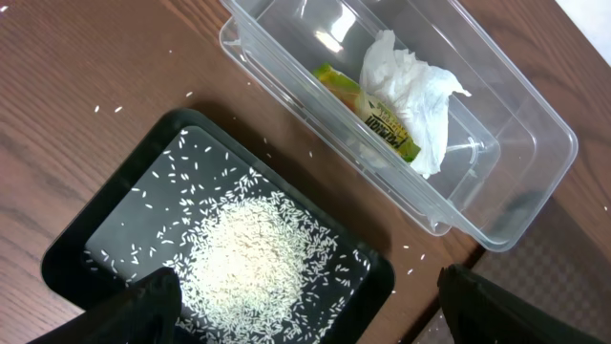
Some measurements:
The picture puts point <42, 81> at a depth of 28.1cm.
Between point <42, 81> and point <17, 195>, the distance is 10.6cm.
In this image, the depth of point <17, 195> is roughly 27.7cm.
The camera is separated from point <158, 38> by 30.1cm.
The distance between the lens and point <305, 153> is 33.1cm.
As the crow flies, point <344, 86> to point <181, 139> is 16.9cm.
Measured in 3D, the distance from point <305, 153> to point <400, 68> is 13.0cm.
